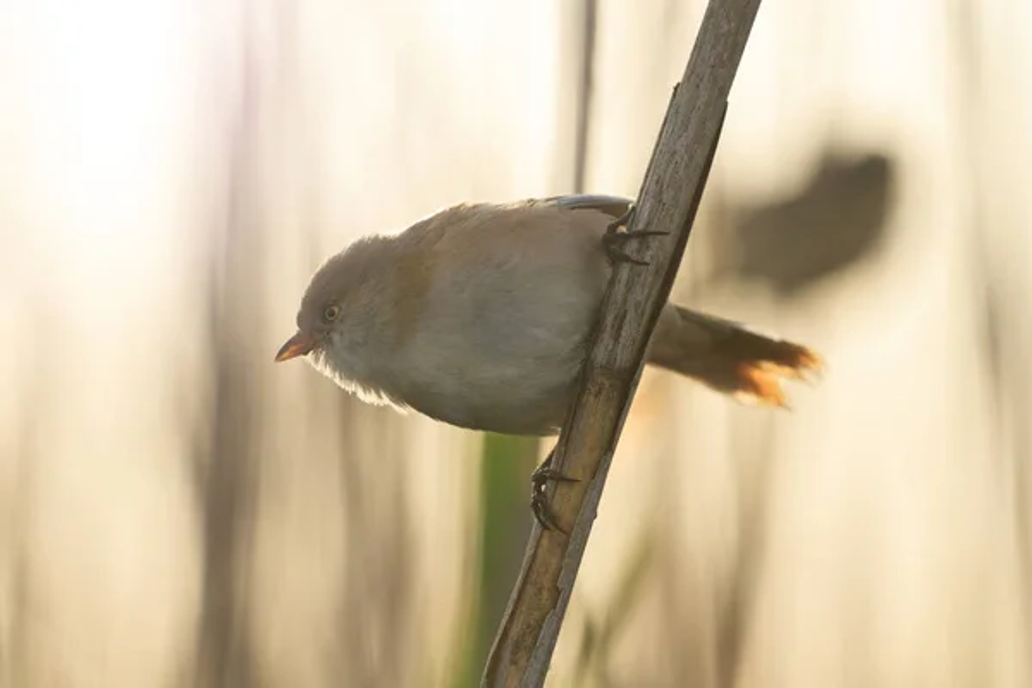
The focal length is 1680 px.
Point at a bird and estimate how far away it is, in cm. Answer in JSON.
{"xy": [508, 319], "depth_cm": 38.0}
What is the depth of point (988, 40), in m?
0.46
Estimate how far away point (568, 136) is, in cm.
42.6
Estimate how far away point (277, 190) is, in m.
0.47
